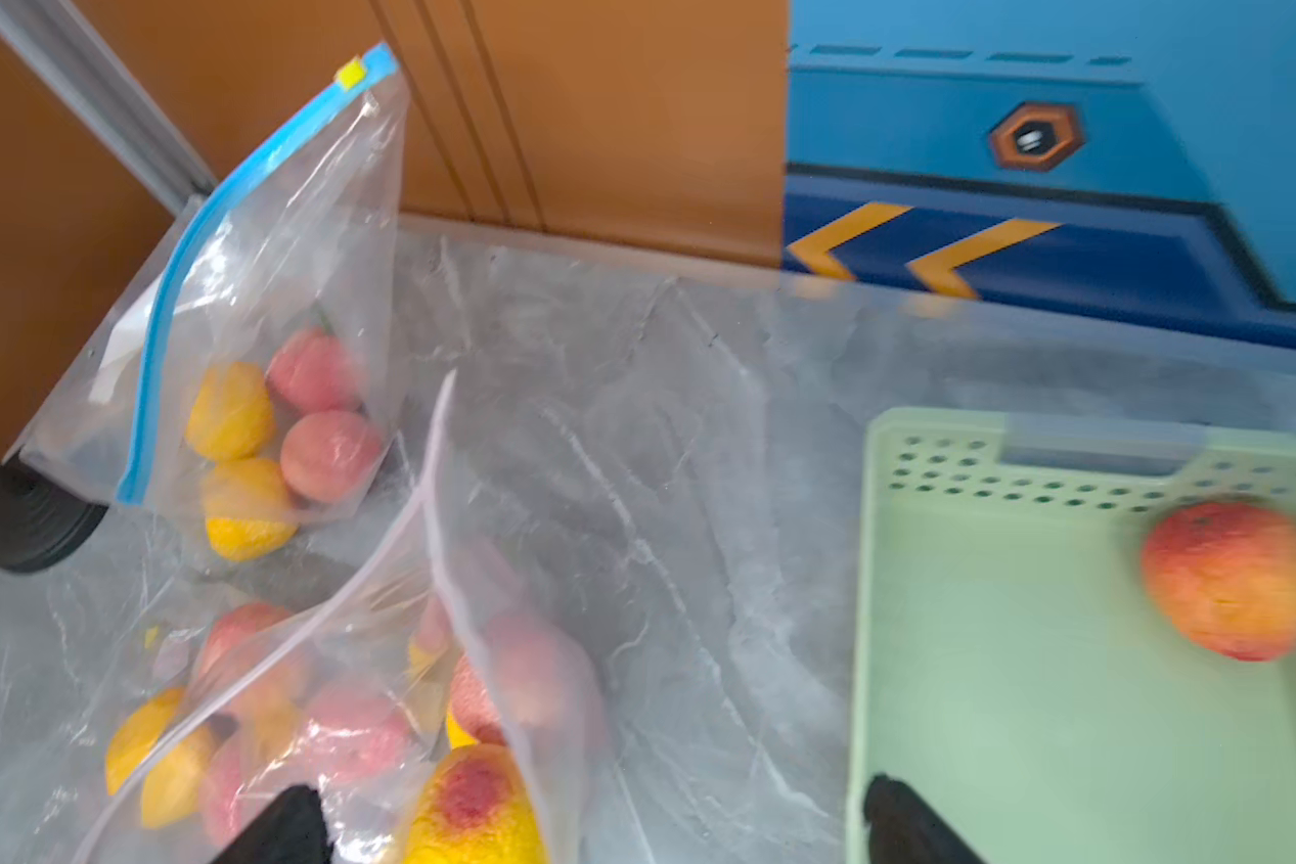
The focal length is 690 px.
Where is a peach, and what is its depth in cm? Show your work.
Pixel: (1233, 564)
Endpoints: (1208, 648), (1256, 505)
Apparent size = sqrt((1256 - 1208)**2 + (648 - 505)**2) = 151 px
Real size ~ 6.5 cm
Depth = focal length * real size / apparent size = 690 * 6.5 / 151 = 29.7 cm
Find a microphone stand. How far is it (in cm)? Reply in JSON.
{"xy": [18, 527], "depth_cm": 53.5}
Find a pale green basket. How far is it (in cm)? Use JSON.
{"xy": [1253, 833], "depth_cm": 30.9}
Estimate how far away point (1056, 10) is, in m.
0.325
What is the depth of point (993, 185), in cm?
41.1
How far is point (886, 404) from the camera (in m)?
0.443
